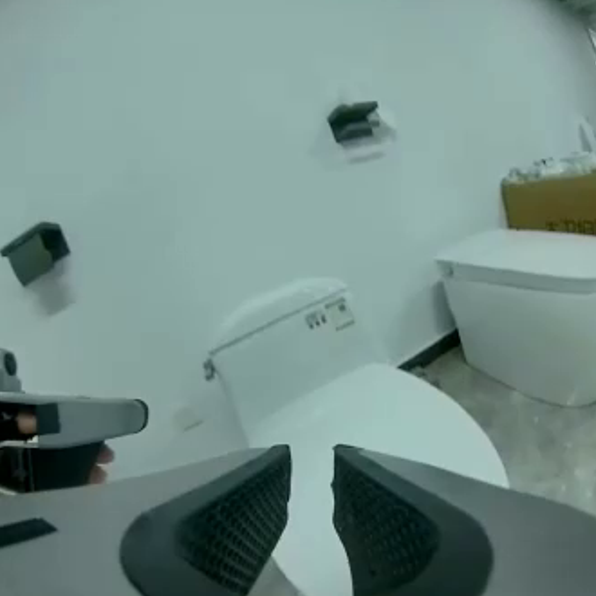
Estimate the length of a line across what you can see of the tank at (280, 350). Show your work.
True span ≈ 35.4 cm
Edge pixels: (222, 383), (355, 310)
Span in pixels = √((355 - 222)² + (383 - 310)²) = 152 px
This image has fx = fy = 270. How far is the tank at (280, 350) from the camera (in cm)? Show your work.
Distance from the camera = focal length × true span / span in pixels = 270 × 35.4 / 152 = 62.9 cm
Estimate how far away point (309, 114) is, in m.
0.84
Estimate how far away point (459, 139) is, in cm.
107.6
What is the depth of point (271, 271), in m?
0.90
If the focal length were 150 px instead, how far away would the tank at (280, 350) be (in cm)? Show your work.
Distance from the camera = focal length × true span / span in pixels = 150 × 35.4 / 152 = 34.9 cm
